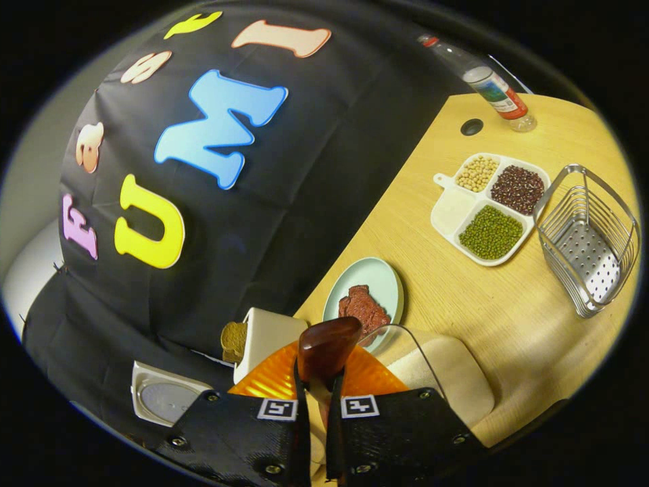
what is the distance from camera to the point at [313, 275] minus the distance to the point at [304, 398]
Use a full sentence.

Taking the point at [304, 398] as the reference, the point at [313, 275] is farther away by 57.6cm.

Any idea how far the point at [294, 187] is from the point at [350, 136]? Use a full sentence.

Between the point at [294, 187] and the point at [350, 136], the distance is 20.4cm.

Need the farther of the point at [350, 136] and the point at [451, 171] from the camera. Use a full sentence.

Checking the point at [350, 136] against the point at [451, 171], the farther from the camera turns out to be the point at [350, 136].

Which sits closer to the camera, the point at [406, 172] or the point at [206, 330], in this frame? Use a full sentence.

Between the point at [406, 172] and the point at [206, 330], the lens is nearest to the point at [406, 172].

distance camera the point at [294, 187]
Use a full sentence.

The image puts the point at [294, 187] at a depth of 52.6cm.

